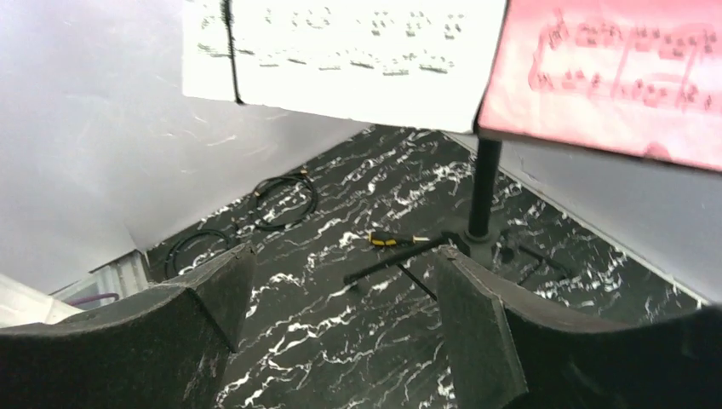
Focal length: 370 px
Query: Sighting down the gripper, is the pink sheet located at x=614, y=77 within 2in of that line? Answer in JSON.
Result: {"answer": false}
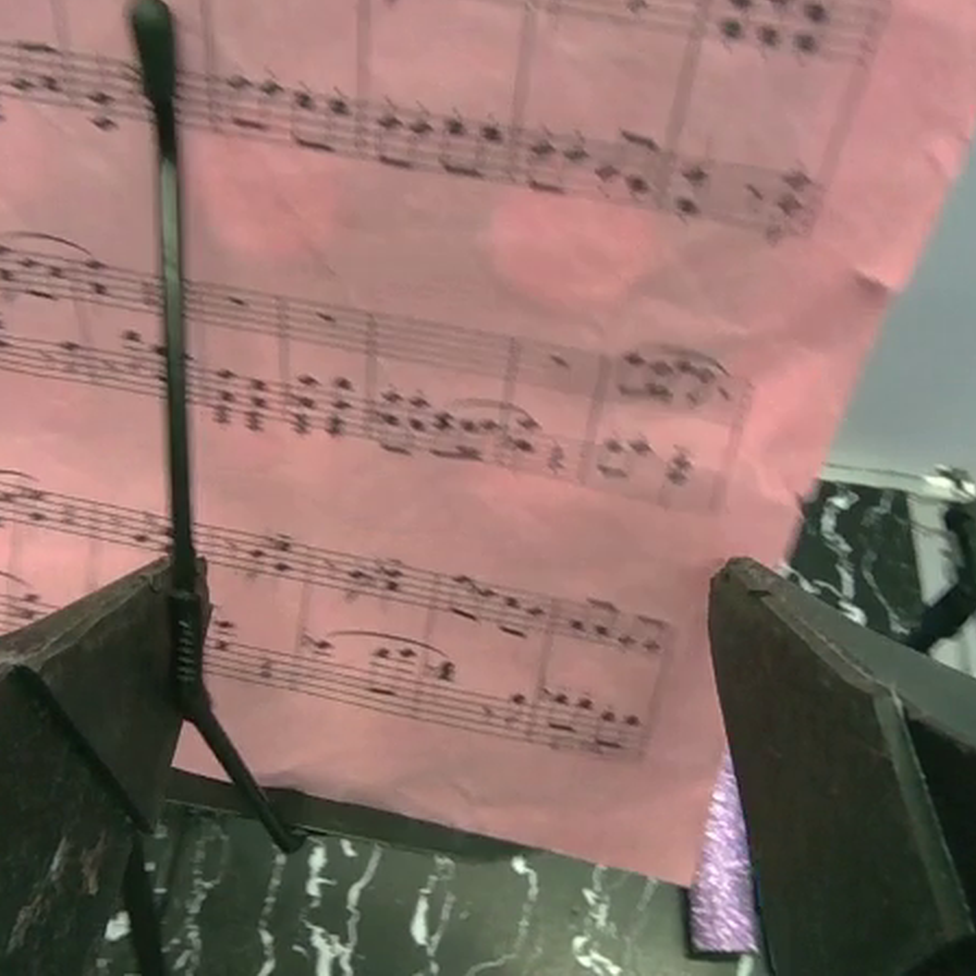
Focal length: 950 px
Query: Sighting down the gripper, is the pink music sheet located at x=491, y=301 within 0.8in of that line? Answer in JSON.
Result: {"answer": false}
